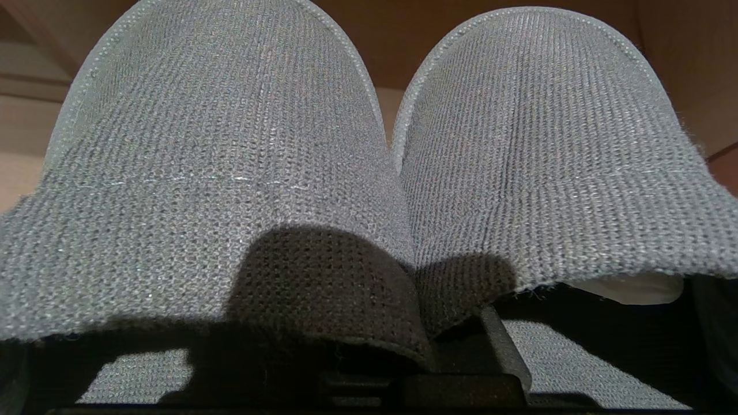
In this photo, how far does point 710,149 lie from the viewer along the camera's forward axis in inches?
27.33

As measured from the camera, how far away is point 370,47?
827 millimetres

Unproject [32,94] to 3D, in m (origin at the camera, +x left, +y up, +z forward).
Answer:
(0.685, 0.226, 0.747)

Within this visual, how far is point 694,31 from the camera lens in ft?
2.505

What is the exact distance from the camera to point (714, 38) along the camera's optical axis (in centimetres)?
71.6

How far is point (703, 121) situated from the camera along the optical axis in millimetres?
716

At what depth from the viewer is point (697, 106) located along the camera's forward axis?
734 mm

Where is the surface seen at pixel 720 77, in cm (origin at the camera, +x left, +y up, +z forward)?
(-66.6, 24.4, 69.3)

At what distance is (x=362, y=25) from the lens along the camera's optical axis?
848 mm

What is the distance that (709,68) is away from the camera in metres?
0.717
